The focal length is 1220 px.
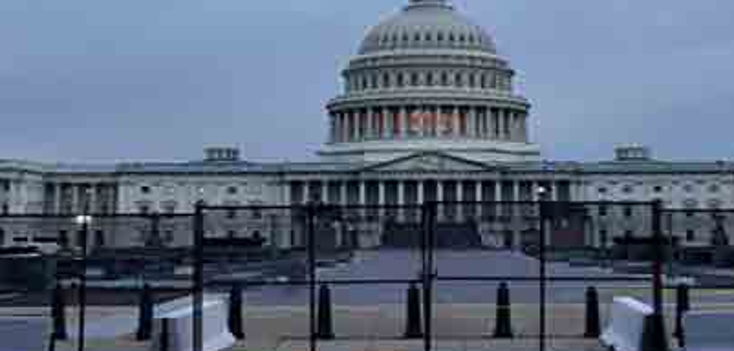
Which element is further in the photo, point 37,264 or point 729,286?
point 37,264

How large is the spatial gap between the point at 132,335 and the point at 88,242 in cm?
344

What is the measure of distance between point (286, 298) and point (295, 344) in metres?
12.8

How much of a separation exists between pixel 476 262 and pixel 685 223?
5.92 meters

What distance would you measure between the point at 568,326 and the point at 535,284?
54.1 ft

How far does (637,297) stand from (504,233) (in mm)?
11901

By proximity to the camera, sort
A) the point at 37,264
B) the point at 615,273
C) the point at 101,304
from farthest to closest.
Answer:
the point at 101,304 > the point at 37,264 > the point at 615,273

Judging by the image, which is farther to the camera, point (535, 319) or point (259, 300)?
point (259, 300)

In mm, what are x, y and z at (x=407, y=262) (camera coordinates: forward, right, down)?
(29895, 986, 2116)

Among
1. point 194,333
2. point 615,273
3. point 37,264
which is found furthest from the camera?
point 37,264

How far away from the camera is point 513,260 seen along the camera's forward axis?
26.8 meters

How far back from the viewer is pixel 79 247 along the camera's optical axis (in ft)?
68.9

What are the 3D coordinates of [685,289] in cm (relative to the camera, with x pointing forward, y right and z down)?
(2242, 588, 212)

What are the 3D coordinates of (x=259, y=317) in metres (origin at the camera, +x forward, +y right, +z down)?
(29.69, -2.58, 3.40)

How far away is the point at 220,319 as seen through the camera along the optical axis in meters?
23.0

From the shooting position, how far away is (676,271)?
2405 cm

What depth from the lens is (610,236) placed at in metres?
22.5

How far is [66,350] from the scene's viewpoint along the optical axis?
21.7 metres

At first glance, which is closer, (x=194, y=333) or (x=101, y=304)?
(x=194, y=333)

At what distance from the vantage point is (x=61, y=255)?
24317 millimetres

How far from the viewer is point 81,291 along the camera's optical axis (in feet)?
65.6

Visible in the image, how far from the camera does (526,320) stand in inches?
1096

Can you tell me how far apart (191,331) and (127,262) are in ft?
10.3
